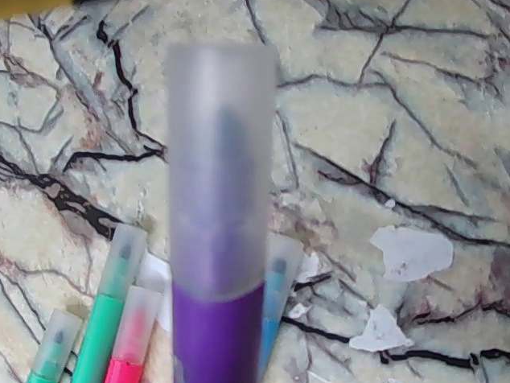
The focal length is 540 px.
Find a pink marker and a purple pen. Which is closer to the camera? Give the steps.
Pink marker: pixel (122, 381), depth: about 21.9 cm
Purple pen: pixel (219, 87), depth: about 6.7 cm
Compare the depths: 6.7 < 21.9
Closer to the camera: purple pen
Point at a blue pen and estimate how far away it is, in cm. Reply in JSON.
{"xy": [283, 250], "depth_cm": 22.7}
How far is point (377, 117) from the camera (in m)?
0.24
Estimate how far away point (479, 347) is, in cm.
18.9
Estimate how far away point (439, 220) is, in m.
0.22
